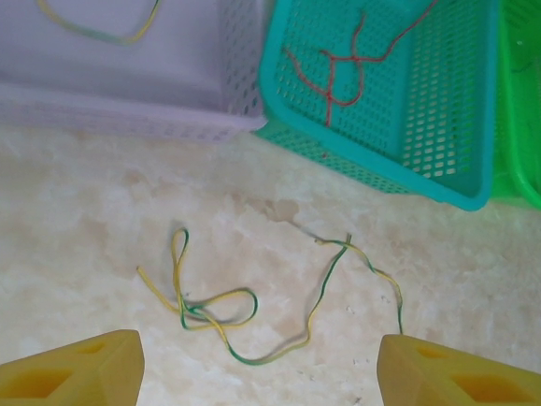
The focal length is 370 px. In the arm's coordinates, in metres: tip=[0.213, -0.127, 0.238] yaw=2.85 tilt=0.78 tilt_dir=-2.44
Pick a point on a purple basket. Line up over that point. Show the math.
Purple basket: pixel (152, 92)
Spot straight below the gripper: (123, 303)
Gap right in the image ≈ 0.012 m
Gap up in the image ≈ 0.186 m
Image right, in the arm's axes = (cos(yaw), sin(yaw)) = (cos(2.85), sin(2.85)) = (-0.958, 0.287)
Image up, in the arm's axes = (-sin(yaw), cos(yaw)) = (-0.287, -0.958)
Move = gap right × image right + gap up × image up = 0.012 × (-0.958, 0.287) + 0.186 × (-0.287, -0.958) = (-0.065, -0.175) m
Goal = tip + move = (0.213, -0.127) + (-0.065, -0.175) = (0.148, -0.302) m
Length of the move = √((-0.065)² + (-0.175)²) = 0.187 m
Lined up to begin with (within 0.02 m)? 0.187 ≥ 0.02, so no
